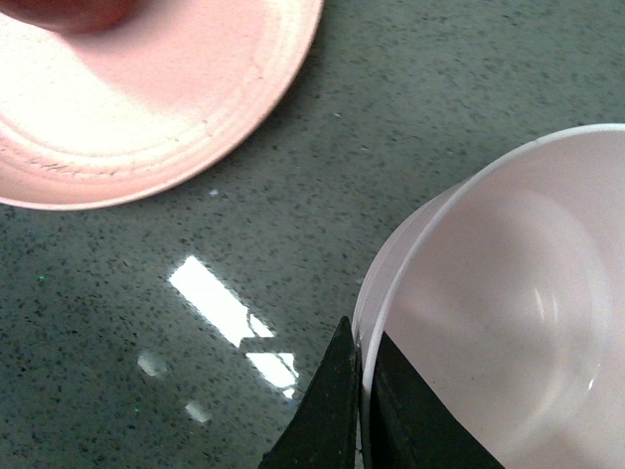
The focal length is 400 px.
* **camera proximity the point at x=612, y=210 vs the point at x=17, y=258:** the point at x=612, y=210
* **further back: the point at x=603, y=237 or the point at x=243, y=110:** the point at x=243, y=110
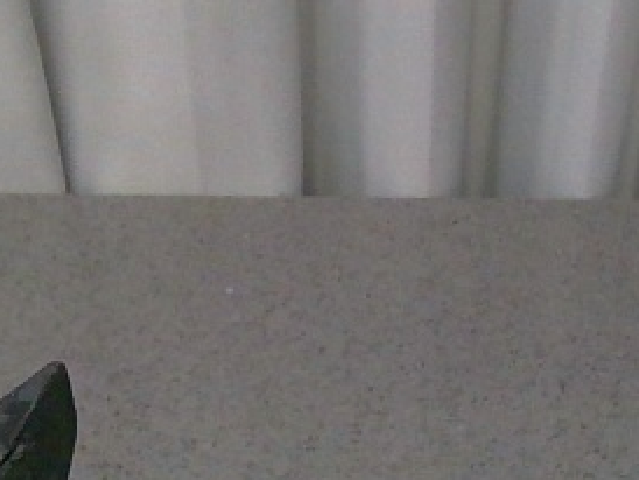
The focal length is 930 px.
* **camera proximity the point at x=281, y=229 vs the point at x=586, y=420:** the point at x=586, y=420
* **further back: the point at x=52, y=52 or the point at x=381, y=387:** the point at x=52, y=52
